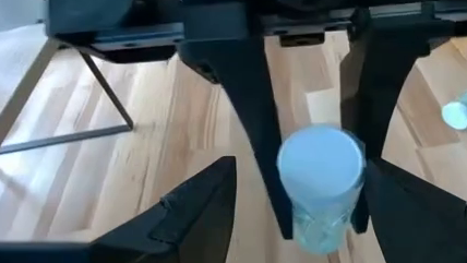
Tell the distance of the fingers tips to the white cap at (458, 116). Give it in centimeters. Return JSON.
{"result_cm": 27.1}
